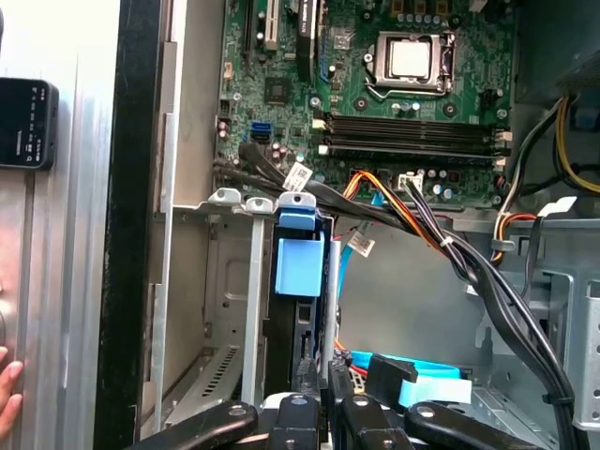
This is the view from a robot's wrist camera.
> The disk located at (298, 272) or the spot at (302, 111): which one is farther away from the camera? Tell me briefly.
The spot at (302, 111), I'd say.
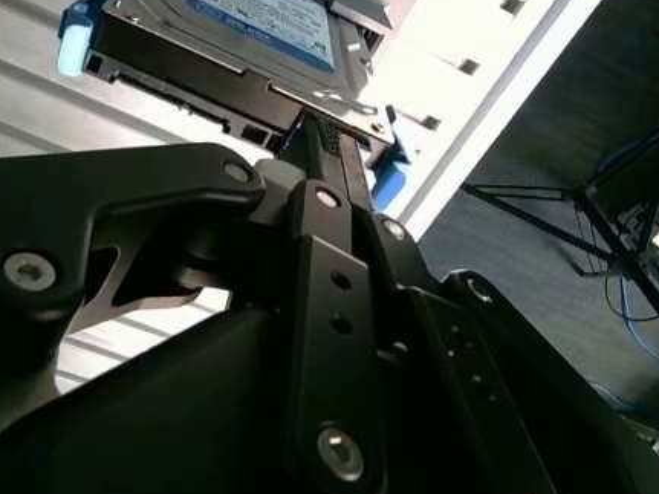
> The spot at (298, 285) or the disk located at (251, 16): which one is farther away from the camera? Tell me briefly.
The disk located at (251, 16), I'd say.
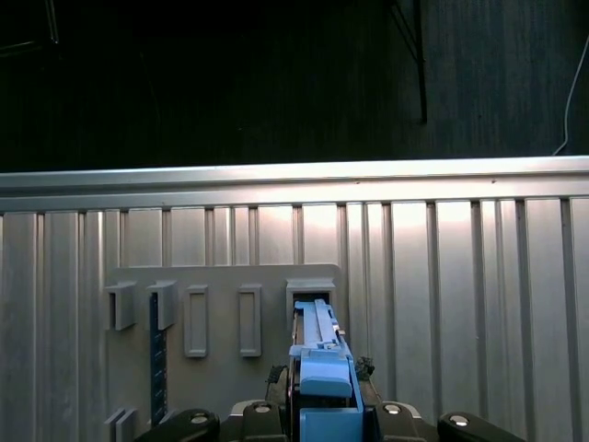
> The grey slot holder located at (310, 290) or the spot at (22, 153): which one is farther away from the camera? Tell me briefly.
The spot at (22, 153), I'd say.
